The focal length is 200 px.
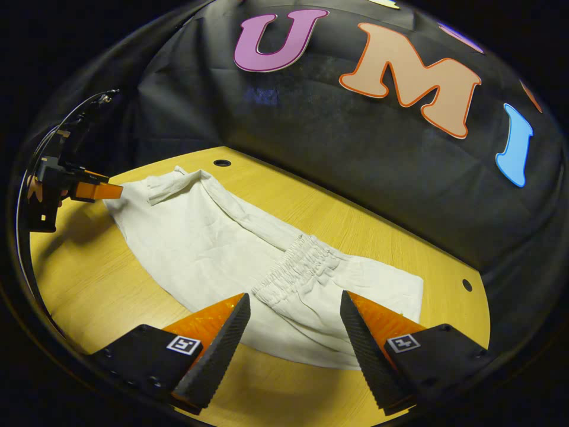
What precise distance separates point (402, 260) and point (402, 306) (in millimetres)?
189

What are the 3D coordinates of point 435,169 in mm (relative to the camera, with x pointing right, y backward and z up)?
(396, -369, 137)

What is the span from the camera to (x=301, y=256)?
240 mm

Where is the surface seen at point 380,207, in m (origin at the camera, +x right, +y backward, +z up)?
(0.290, -0.520, 0.023)

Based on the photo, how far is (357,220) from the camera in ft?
1.58

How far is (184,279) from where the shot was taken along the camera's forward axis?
0.692 ft

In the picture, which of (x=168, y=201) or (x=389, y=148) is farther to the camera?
(x=389, y=148)

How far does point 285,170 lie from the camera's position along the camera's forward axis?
63.1cm

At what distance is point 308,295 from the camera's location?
8.39 inches

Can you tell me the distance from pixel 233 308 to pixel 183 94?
847mm

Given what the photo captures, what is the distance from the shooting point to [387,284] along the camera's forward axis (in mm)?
250

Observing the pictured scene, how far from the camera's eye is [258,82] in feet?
1.43

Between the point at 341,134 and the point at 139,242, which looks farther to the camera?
the point at 341,134

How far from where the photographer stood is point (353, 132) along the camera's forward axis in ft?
1.42

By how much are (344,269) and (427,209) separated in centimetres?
38.5

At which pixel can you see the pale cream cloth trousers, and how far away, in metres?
(211, 249), 0.265 metres

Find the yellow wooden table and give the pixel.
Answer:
[92, 296]

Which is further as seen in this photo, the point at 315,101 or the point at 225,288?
the point at 315,101

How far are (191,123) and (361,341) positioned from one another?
0.86 m
